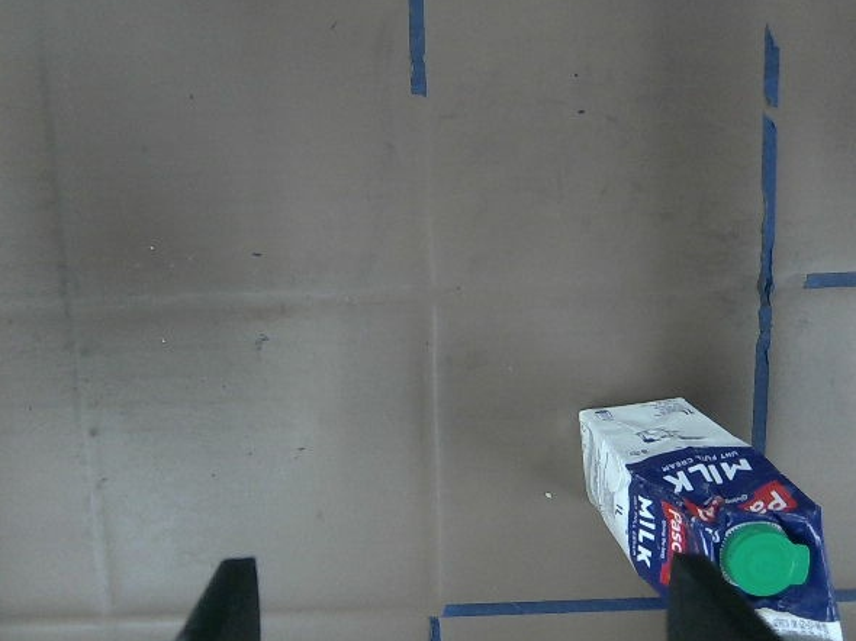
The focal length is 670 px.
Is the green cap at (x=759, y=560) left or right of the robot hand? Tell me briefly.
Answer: Right, I think.
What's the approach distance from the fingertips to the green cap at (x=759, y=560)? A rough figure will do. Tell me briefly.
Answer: 13 centimeters forward.
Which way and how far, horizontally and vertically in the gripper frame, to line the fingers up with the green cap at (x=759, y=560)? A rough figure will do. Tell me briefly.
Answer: Shift 14 centimeters right and 6 centimeters down.
